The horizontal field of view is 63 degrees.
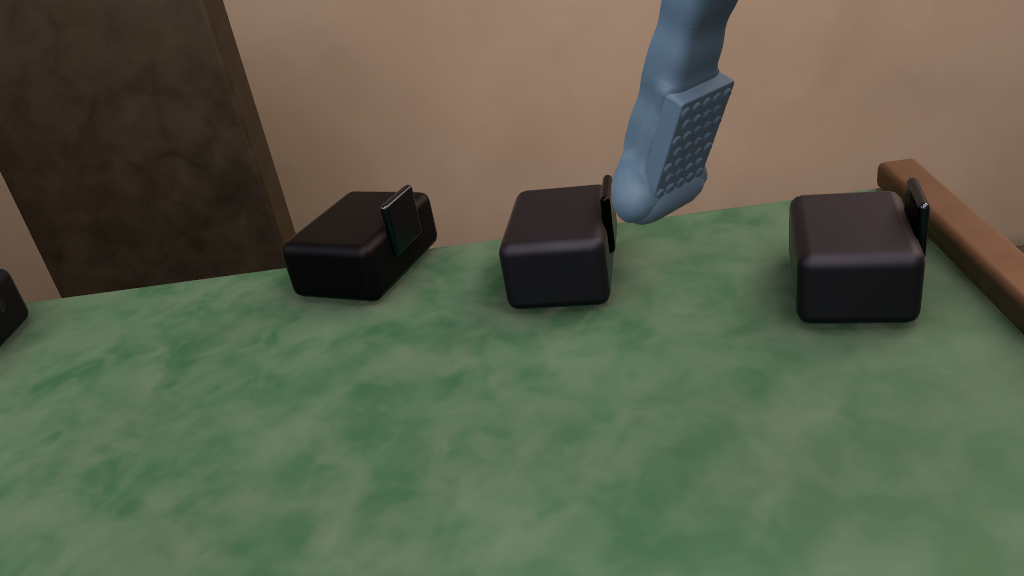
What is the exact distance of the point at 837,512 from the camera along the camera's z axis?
1.440 feet

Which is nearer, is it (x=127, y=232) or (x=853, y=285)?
(x=853, y=285)

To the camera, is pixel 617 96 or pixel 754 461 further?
pixel 617 96

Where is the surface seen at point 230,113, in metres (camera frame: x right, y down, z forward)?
(-0.439, -0.272, 1.293)

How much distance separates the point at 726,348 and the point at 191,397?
1.318 feet

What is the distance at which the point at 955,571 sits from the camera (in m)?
0.40

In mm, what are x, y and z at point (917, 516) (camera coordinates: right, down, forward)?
(210, 118, 429)

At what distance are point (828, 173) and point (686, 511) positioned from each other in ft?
6.18

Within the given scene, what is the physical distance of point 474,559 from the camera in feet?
1.48

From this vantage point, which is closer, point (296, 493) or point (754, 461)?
point (754, 461)

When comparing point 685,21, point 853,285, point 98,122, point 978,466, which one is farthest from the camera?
point 98,122

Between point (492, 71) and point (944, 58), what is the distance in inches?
42.93

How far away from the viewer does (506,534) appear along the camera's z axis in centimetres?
46.2

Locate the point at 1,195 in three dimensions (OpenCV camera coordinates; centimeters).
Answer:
(-135.7, -24.6, 220.3)

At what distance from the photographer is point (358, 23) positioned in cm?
197.4

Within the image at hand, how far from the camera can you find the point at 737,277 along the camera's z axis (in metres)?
0.66

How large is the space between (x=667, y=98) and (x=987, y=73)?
2181 mm

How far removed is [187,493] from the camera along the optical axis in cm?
53.6

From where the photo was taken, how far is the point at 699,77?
205 millimetres

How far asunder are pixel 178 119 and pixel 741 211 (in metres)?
0.93

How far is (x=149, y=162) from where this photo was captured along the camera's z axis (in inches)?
52.52

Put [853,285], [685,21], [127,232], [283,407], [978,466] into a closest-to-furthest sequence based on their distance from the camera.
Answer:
[685,21] < [978,466] < [853,285] < [283,407] < [127,232]

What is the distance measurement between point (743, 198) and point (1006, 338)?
168.3 cm
